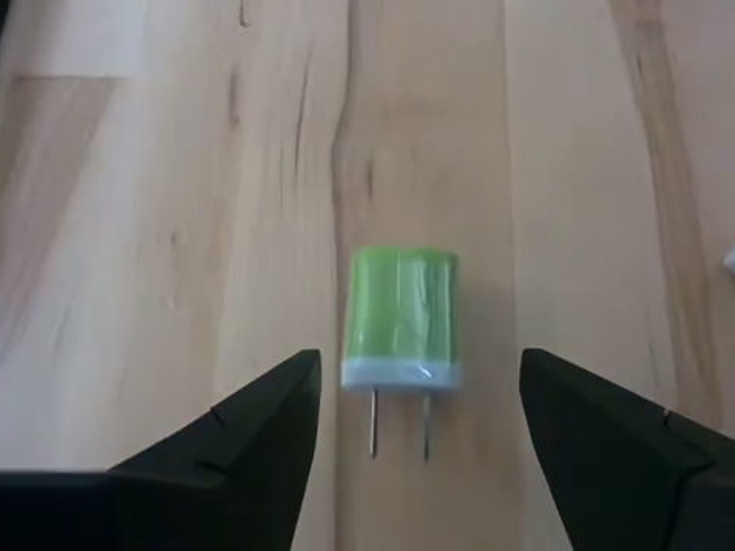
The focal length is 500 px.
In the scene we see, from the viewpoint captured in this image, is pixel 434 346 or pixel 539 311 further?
pixel 539 311

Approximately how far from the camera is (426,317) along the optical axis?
0.374 ft

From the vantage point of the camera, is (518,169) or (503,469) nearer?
(503,469)

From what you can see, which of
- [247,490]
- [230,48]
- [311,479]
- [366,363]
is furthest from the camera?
[230,48]

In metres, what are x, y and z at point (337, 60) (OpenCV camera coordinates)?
(-0.010, -0.073, 0.170)

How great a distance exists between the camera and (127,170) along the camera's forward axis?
16.3 cm

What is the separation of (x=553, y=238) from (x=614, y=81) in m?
0.060

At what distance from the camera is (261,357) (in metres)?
0.143

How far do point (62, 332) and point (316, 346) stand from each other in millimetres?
77

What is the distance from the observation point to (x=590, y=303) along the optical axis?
0.140 meters

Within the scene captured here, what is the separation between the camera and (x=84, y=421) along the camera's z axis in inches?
5.56

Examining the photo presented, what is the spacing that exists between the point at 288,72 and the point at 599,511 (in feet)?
0.509

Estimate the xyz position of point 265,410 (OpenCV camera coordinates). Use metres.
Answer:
(-0.015, 0.020, 0.074)

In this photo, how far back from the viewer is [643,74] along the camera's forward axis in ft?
0.524

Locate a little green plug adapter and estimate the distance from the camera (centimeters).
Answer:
(406, 320), 11.4 centimeters

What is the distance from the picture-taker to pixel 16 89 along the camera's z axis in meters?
0.176

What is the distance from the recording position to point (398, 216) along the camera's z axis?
0.152 metres

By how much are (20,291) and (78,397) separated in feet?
0.131
